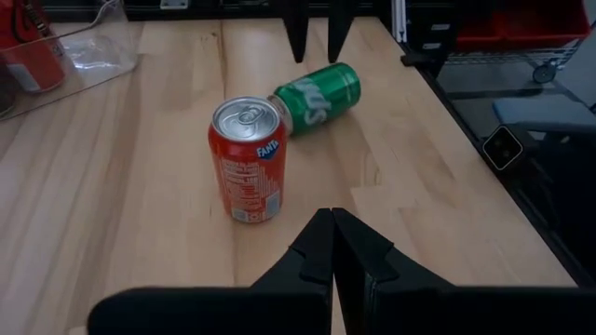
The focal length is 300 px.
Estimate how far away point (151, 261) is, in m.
0.288
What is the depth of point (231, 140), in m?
0.221
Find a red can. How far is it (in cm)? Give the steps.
Location: (247, 129)
Edge pixels: (213, 159), (285, 159)
Size in pixels = 285 − 213 = 72 px
Actual size ≈ 5.7 cm
Distance from the camera = focal length × actual size ÷ size in pixels = 300 × 5.7 ÷ 72 = 23.8 cm
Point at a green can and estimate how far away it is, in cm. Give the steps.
Location: (311, 100)
Edge pixels: (307, 75), (329, 120)
Size in pixels = √((329 − 307)² + (120 − 75)²) = 50 px
Actual size ≈ 6.2 cm
Distance from the camera = focal length × actual size ÷ size in pixels = 300 × 6.2 ÷ 50 = 37.2 cm
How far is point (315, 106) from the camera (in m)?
0.370
